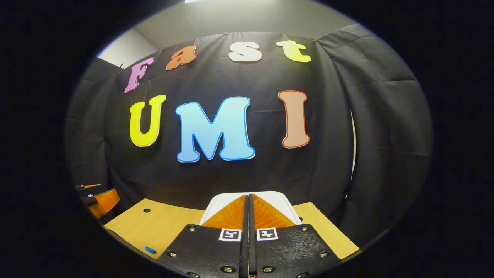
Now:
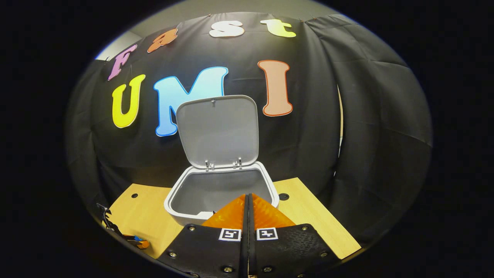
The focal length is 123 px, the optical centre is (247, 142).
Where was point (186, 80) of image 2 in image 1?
[208, 108]
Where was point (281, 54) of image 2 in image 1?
[298, 83]
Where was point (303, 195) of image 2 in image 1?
[316, 217]
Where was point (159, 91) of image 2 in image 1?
[181, 116]
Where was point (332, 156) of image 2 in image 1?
[345, 181]
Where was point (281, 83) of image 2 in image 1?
[300, 114]
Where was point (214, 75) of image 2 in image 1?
[236, 106]
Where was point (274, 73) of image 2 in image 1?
[293, 104]
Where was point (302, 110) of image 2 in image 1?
[317, 139]
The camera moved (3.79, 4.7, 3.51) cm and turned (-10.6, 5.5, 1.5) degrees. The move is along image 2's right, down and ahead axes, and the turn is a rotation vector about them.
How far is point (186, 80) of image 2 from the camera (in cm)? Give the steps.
Same point in image 1: (208, 108)
Lens distortion: too large to triangulate
Depth ≈ 41.0 cm
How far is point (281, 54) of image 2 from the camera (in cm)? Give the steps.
Same point in image 1: (298, 83)
Lens distortion: too large to triangulate
Depth ≈ 43.8 cm
